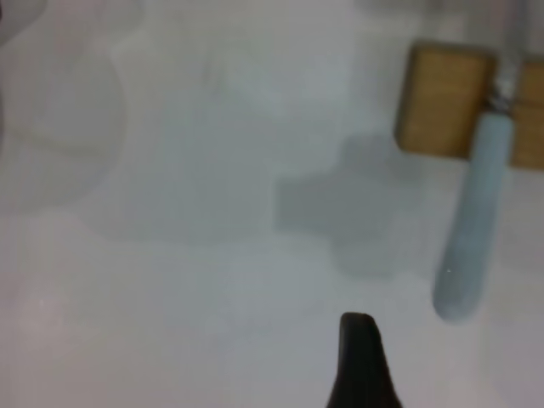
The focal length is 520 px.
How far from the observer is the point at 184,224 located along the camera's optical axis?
0.221 m

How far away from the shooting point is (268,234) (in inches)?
8.54

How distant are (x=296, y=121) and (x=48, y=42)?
0.102 metres

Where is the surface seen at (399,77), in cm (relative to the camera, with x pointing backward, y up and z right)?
(-19.1, 4.8, 4.9)

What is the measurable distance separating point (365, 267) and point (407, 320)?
0.030 metres

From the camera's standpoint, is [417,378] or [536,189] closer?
[536,189]

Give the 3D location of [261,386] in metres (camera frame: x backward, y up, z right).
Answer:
(-0.240, -0.082, -0.003)

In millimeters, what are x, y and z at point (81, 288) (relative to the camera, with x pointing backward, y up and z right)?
(-237, -37, -85)

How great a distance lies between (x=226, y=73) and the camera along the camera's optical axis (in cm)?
19.9

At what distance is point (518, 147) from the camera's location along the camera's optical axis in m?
0.165

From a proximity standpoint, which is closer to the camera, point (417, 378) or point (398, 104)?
point (398, 104)

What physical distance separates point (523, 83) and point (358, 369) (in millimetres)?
117

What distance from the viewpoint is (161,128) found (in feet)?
0.687

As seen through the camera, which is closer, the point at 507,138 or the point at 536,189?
the point at 507,138

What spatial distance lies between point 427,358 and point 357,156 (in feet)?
0.309

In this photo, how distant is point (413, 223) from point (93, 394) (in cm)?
17.3

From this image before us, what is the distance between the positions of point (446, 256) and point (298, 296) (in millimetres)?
77

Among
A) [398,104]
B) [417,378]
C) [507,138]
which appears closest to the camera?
[507,138]

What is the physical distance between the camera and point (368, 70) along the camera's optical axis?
192 millimetres

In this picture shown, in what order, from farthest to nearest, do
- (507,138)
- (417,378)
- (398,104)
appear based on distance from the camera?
(417,378) → (398,104) → (507,138)

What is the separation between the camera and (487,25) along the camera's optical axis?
0.592ft

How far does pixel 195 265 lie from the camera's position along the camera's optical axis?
22.6cm

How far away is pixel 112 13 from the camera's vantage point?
0.199 meters
